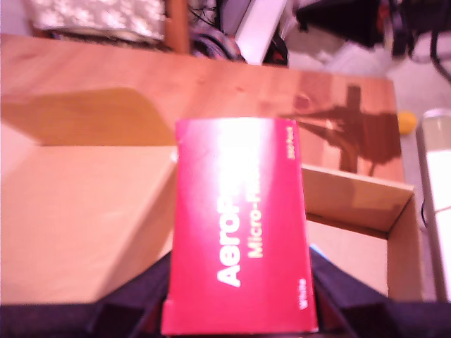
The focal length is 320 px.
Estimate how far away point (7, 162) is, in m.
0.347
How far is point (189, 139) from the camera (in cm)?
9.1
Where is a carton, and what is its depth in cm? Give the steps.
Location: (239, 224)
Endpoints: (175, 227), (304, 224)
Size in pixels = sqrt((304 - 175)^2 + (227 - 224)^2) = 129 px
True size: about 3.4 cm
Depth = focal length * true size / size in pixels = 320 * 3.4 / 129 = 8.4 cm
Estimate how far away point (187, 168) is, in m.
0.088
